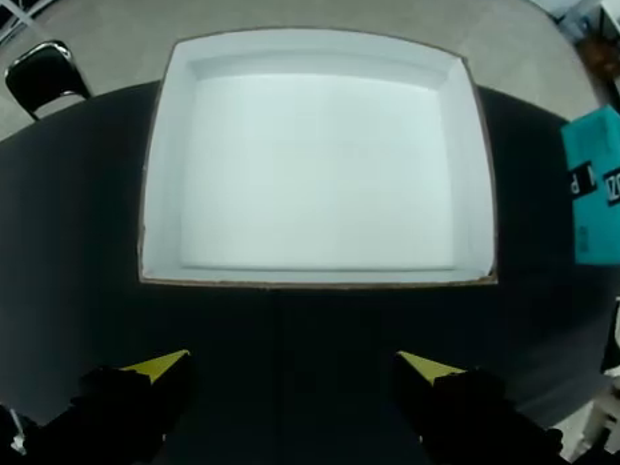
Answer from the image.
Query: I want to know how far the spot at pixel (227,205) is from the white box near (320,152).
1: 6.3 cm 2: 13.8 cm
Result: 2: 13.8 cm
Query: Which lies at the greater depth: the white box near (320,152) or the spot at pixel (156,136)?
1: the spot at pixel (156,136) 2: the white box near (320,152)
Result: 2: the white box near (320,152)
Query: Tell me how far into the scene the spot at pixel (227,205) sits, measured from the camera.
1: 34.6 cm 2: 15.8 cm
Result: 1: 34.6 cm
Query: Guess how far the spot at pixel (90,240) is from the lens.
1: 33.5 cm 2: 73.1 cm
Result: 1: 33.5 cm
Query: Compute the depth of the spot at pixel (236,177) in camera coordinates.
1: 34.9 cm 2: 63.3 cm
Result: 1: 34.9 cm
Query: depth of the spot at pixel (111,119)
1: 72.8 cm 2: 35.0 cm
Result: 2: 35.0 cm
